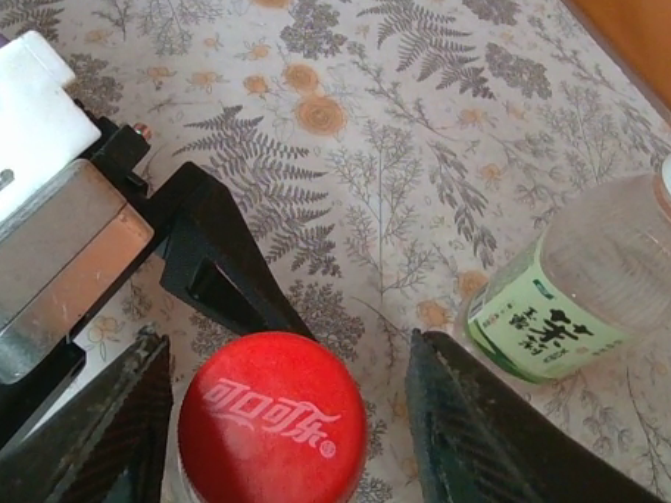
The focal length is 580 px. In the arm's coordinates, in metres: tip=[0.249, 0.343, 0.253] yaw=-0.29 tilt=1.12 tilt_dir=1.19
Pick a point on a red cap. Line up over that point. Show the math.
Red cap: at (272, 431)
Spot straight below the gripper: (290, 361)
Gap right in the picture: about -0.004 m
Gap up in the picture: about -0.013 m
Picture right, in the arm's axes = (cos(yaw), sin(yaw)) = (cos(-0.29), sin(-0.29)) = (0.958, -0.286)
Picture up, in the arm's axes = (-sin(yaw), cos(yaw)) = (0.286, 0.958)
Move = gap right * picture right + gap up * picture up = -0.004 * (0.958, -0.286) + (-0.013) * (0.286, 0.958) = (-0.008, -0.011) m
New position = tip + move = (0.249, 0.343) + (-0.008, -0.011) = (0.241, 0.332) m
Length of the move = sqrt((-0.008)^2 + (-0.011)^2) = 0.014 m
Lined up before moving (within 0.02 m)? 0.014 < 0.02, so yes
